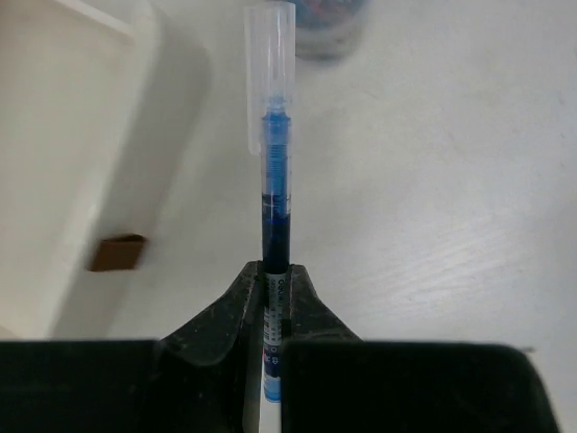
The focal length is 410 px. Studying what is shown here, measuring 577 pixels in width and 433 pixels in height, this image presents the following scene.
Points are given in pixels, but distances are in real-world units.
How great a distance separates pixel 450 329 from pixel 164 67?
23.4cm

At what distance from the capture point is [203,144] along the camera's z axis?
0.278 m

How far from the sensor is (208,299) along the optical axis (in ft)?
0.950

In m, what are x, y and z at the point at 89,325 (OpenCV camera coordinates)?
(-0.132, 0.072, 0.268)

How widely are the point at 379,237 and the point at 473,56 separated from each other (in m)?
0.124

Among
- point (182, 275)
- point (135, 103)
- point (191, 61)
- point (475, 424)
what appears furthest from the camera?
point (182, 275)

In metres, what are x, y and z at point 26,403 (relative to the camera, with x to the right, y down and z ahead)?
(-0.020, 0.015, 0.031)

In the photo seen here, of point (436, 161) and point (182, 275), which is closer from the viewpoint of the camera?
point (436, 161)

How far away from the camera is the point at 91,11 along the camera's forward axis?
0.201 m

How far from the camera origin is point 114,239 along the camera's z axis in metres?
0.239

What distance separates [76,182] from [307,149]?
0.166 metres

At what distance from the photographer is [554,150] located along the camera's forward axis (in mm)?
246

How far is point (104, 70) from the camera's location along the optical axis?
0.280 m

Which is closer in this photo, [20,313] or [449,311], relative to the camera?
[449,311]

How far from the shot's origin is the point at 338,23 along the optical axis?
21.1 cm

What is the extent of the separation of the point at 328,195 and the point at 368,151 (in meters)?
0.038

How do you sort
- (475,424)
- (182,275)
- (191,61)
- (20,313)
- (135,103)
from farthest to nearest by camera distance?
(20,313) > (182,275) > (191,61) > (135,103) > (475,424)

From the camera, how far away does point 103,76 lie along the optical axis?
281 mm

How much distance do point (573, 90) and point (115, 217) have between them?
277 mm

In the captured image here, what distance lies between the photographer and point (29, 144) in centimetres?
29.0

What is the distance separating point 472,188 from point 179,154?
191 millimetres

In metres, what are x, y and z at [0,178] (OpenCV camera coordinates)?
(-0.208, -0.027, 0.296)

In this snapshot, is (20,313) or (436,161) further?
(20,313)
